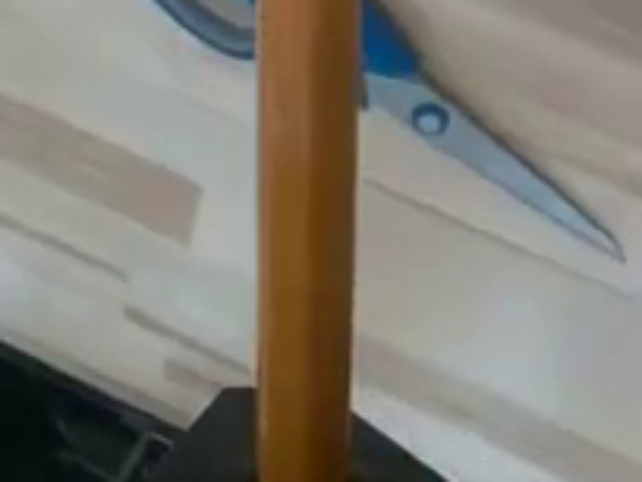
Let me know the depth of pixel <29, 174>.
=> Estimated at 43.5 centimeters.
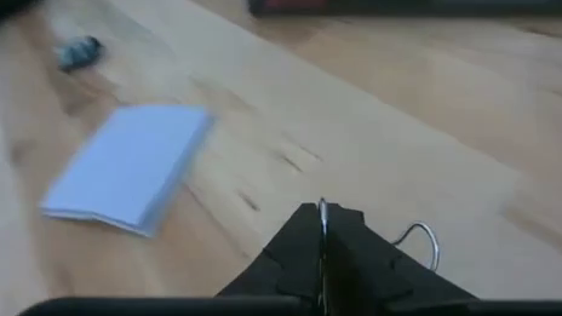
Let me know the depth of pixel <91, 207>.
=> Estimated at 19.5 centimeters.
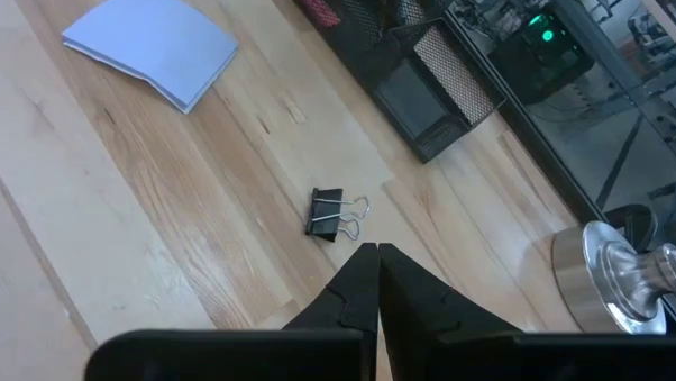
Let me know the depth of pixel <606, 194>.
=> Estimated at 253.8 centimeters.
